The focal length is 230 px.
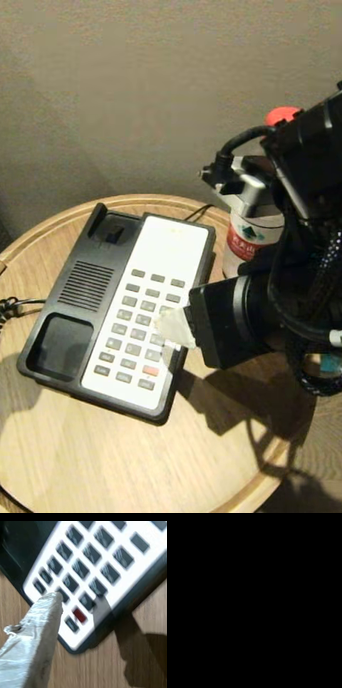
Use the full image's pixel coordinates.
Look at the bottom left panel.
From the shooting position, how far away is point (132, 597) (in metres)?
0.165

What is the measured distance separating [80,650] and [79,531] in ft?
0.330

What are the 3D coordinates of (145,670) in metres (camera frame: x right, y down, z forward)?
(0.058, 0.062, 0.206)

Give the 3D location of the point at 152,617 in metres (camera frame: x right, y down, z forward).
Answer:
(0.062, 0.012, 0.199)

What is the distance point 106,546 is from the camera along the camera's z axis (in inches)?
6.56

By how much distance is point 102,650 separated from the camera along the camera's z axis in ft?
0.745

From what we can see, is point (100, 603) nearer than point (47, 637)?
No

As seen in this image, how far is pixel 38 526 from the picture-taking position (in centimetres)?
20.1

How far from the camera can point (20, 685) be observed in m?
0.072

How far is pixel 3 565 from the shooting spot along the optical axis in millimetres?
240

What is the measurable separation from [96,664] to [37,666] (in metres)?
0.155

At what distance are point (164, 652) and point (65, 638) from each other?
0.090 meters

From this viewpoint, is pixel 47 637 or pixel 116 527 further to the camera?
pixel 116 527

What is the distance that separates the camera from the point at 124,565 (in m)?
0.161

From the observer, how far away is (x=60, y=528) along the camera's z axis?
18.8 cm

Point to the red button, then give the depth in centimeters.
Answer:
(79, 614), 19.3 centimeters

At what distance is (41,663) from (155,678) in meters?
0.148
